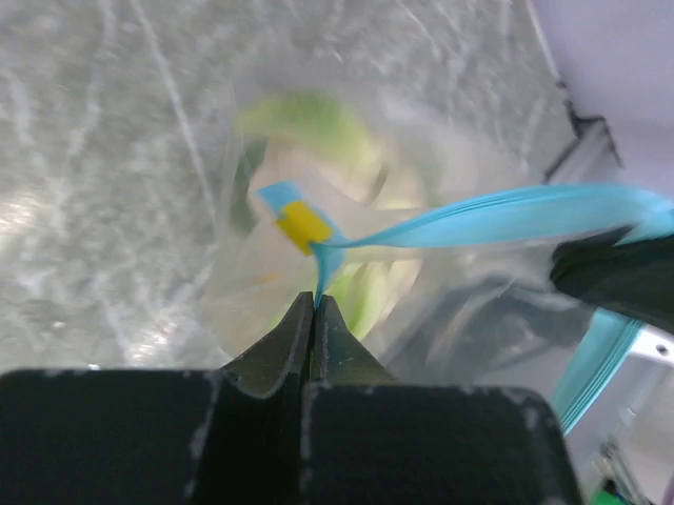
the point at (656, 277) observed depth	9 cm.
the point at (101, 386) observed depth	3 cm.
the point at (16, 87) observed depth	28 cm.
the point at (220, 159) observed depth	35 cm.
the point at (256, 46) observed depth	35 cm.
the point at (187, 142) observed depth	34 cm.
